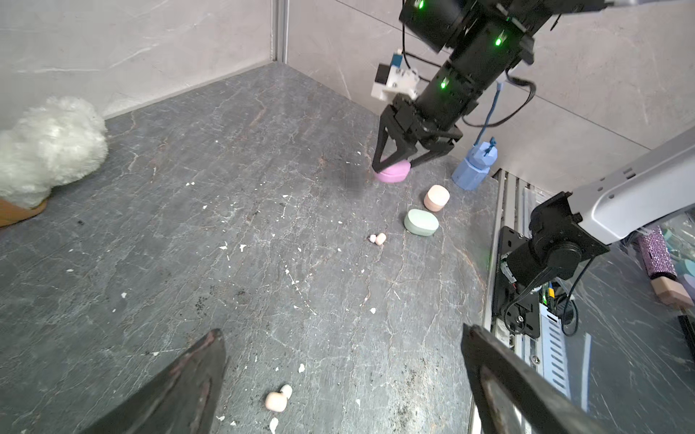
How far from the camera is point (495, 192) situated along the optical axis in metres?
0.585

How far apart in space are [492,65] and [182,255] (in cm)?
42.7

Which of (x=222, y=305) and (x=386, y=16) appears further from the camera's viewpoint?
(x=386, y=16)

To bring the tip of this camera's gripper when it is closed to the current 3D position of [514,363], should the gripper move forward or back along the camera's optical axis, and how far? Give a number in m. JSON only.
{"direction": "back", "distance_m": 0.019}

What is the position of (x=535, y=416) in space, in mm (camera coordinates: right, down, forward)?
(52, 55, 67)

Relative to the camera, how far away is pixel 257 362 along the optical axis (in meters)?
0.272

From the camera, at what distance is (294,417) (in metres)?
0.251

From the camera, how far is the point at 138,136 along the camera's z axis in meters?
0.428

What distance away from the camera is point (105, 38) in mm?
411

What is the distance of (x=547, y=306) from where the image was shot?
0.417 m

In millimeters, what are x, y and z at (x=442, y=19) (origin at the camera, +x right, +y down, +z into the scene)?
(97, -177, 247)

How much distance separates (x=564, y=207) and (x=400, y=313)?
0.882 ft

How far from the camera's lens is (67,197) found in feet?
1.088

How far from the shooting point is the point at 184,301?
0.956ft

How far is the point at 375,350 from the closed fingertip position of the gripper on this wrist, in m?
0.249

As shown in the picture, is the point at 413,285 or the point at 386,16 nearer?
the point at 413,285

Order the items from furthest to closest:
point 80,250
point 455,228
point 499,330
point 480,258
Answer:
1. point 455,228
2. point 480,258
3. point 499,330
4. point 80,250

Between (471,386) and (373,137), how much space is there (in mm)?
553

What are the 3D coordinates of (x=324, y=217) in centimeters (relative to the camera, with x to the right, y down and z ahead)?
(-3.8, 1.9, 41.8)

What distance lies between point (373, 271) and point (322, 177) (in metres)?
0.198

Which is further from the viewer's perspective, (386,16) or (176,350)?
(386,16)

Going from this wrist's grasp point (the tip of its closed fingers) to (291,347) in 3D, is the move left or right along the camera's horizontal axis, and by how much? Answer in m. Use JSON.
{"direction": "left", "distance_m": 0.065}

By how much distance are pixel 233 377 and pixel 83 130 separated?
0.294 meters

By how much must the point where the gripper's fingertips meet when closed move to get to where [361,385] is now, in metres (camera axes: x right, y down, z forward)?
(0.018, 0.145, 0.188)

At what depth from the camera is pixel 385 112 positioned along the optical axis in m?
0.323

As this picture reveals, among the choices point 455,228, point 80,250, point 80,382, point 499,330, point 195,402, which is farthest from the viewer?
point 455,228
